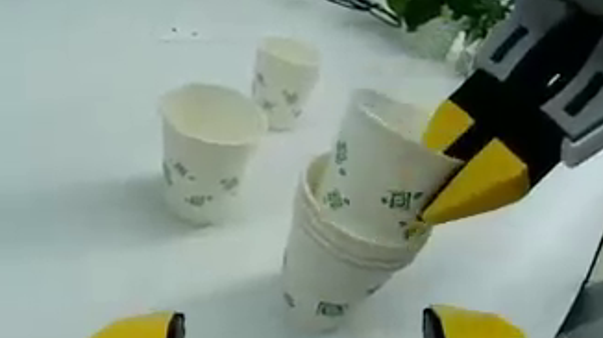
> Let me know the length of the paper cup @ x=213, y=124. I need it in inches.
Roughly 3.9 in at its longest.
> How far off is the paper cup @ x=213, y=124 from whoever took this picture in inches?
11.0 in or so.
